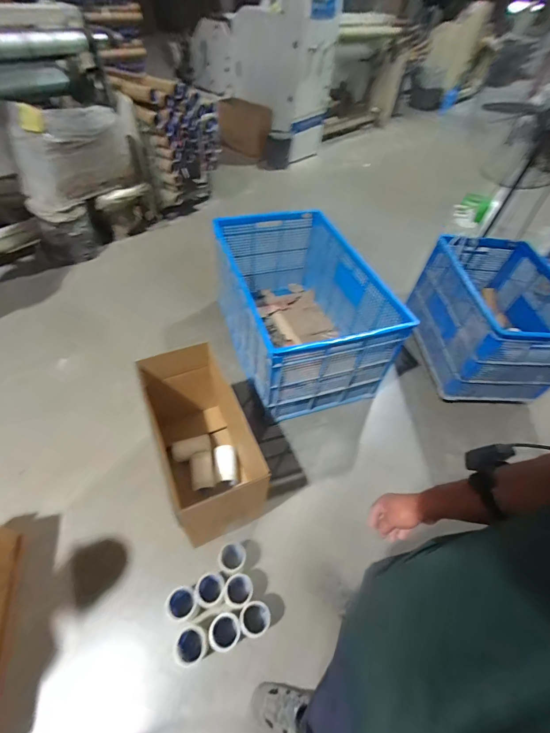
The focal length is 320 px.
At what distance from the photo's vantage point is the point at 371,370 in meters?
1.578

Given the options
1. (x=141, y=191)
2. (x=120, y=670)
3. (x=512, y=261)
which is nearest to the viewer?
(x=120, y=670)

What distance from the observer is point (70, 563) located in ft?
3.841

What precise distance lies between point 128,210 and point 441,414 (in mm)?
2529

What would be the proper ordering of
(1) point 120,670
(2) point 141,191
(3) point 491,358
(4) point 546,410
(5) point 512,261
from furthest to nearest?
1. (2) point 141,191
2. (5) point 512,261
3. (4) point 546,410
4. (3) point 491,358
5. (1) point 120,670

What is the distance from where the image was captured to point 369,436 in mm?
1738

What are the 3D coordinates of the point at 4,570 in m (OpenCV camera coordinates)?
(-0.868, 0.653, 1.033)

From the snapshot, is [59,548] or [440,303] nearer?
[59,548]

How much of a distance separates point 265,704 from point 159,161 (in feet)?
9.586

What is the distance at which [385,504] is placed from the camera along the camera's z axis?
2.026ft

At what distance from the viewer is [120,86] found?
2.099 metres

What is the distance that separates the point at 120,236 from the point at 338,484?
2.347m

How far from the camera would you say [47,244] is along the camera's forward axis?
2.207 meters

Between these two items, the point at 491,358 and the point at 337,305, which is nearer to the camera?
the point at 491,358

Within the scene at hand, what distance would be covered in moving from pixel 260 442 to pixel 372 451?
0.642 meters

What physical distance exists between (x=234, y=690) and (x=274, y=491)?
23.87 inches

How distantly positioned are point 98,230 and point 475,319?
248.7cm

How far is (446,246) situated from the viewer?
6.265 feet

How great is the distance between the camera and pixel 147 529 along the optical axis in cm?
130.8

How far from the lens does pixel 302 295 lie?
2.236 m

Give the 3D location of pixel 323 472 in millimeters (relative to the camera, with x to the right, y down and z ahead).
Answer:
(241, 522, 1587)

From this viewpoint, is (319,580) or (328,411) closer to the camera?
(319,580)

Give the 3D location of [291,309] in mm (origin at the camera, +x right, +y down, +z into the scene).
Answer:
(102, -363, 2043)
